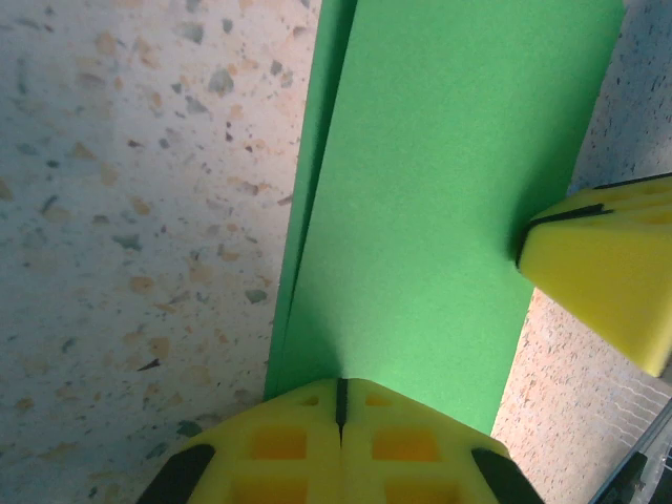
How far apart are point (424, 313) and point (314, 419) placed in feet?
0.148

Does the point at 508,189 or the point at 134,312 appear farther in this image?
the point at 508,189

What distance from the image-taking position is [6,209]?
0.047 meters

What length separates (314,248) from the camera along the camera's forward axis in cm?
7.7

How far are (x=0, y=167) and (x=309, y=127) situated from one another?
42mm

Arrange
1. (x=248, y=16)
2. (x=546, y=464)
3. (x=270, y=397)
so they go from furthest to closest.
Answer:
(x=546, y=464) → (x=270, y=397) → (x=248, y=16)

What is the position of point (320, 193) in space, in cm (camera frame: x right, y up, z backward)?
(-0.3, 1.0, -7.4)

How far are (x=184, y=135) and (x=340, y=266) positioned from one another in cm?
3.9

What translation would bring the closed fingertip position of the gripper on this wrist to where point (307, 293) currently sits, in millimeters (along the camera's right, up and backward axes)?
(-7, 26, 14)

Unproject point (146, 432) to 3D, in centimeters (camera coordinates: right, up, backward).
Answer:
(-3.1, -3.0, -6.7)

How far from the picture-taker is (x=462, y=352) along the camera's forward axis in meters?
0.122

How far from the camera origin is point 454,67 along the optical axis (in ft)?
0.279

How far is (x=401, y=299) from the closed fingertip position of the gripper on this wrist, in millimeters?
27

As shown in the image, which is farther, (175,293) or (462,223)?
(462,223)

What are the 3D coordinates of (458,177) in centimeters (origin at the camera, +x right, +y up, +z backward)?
(2.9, 1.7, -9.7)

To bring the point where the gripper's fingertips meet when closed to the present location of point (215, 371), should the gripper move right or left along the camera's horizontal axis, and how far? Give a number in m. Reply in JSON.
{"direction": "left", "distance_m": 0.023}

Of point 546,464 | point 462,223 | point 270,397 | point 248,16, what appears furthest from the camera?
point 546,464

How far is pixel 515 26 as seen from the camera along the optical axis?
0.093 meters

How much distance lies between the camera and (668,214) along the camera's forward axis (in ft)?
0.321

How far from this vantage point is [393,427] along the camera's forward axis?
68 millimetres

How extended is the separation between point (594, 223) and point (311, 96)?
0.079 metres

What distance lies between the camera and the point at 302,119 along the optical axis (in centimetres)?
6.8

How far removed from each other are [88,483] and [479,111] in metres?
0.104

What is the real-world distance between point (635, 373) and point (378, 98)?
0.336 meters

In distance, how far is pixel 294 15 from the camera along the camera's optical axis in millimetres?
61

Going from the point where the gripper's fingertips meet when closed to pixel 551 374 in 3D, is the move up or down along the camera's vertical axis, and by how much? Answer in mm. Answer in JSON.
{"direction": "down", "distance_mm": 22}
